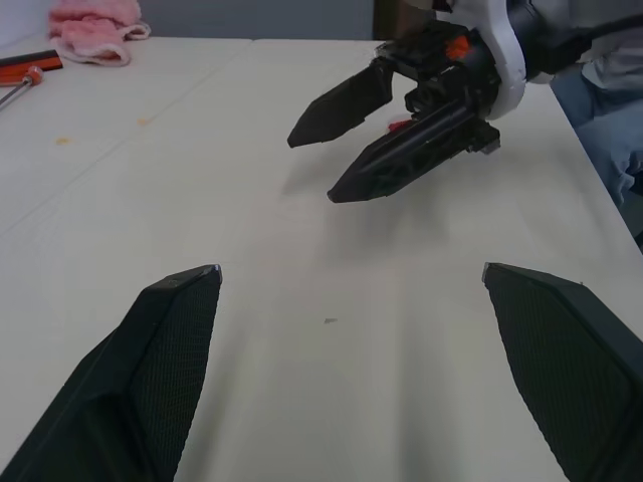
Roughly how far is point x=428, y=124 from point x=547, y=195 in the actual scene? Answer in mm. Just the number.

150

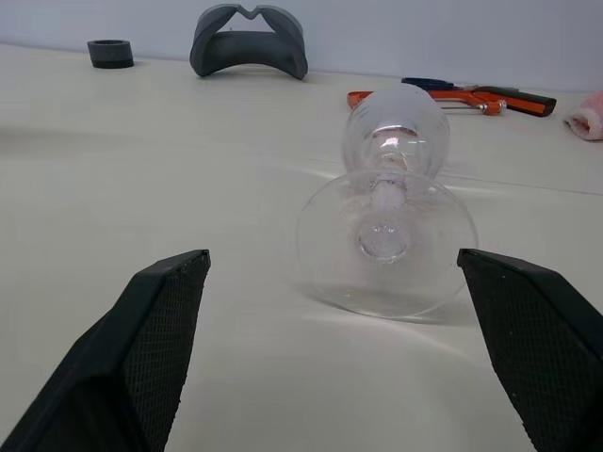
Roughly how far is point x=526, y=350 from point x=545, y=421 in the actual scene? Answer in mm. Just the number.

13

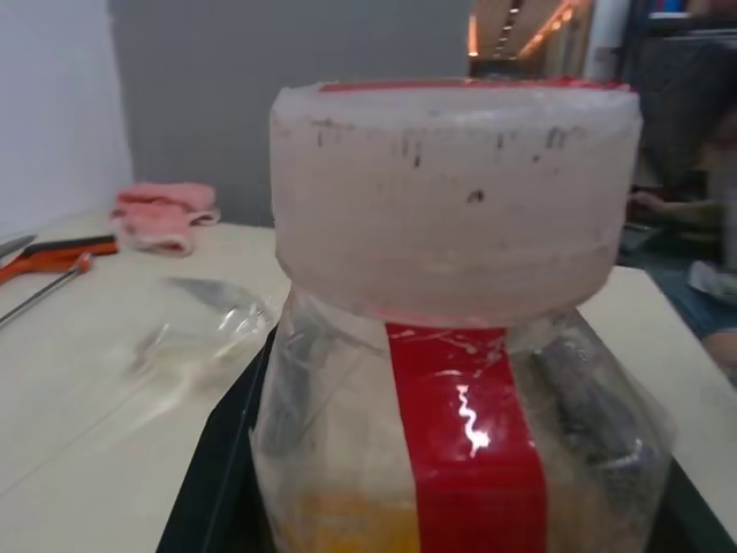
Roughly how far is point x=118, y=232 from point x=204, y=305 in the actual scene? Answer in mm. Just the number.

257

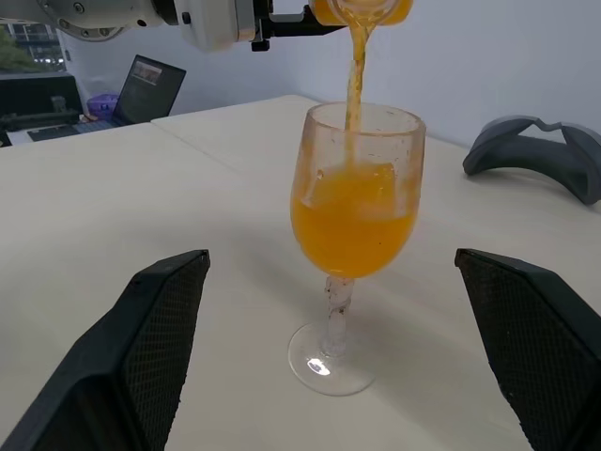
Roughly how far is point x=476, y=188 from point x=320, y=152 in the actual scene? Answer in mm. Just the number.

402

